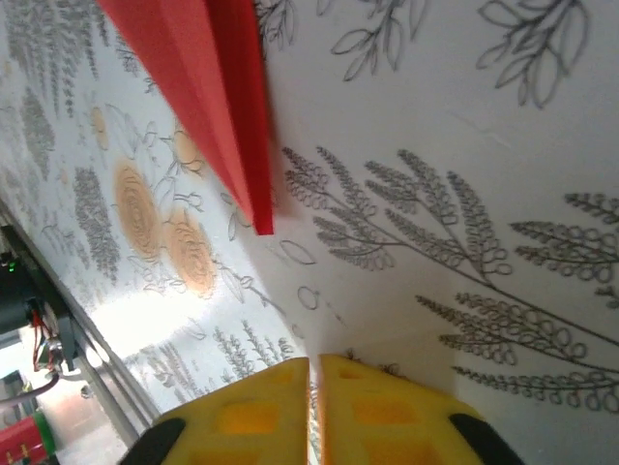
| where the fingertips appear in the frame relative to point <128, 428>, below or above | above |
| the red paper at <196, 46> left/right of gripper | left |
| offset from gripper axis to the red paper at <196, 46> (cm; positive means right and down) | [-2.8, -7.4] |
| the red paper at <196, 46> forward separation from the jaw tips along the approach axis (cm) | 3.0 |
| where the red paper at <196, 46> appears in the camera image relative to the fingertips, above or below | above |
